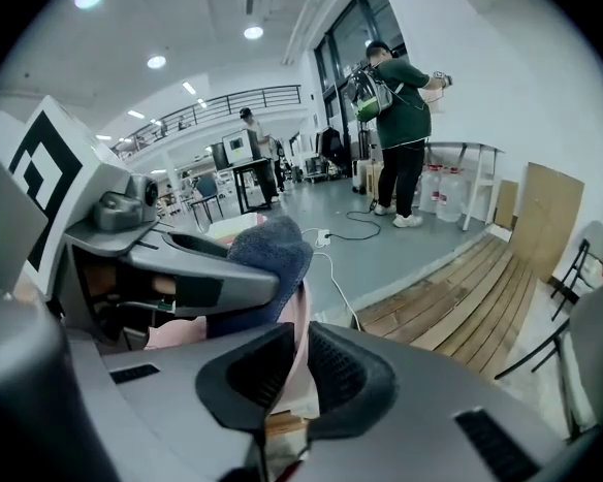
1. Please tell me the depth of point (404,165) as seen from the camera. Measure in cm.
approx. 106.7 cm
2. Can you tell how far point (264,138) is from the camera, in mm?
approx. 2213 mm
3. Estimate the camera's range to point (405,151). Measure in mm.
approx. 1018 mm
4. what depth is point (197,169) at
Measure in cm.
approx. 484.9 cm
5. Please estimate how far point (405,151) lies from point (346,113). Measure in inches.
approx. 143.4 in
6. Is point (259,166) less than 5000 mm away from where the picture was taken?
yes
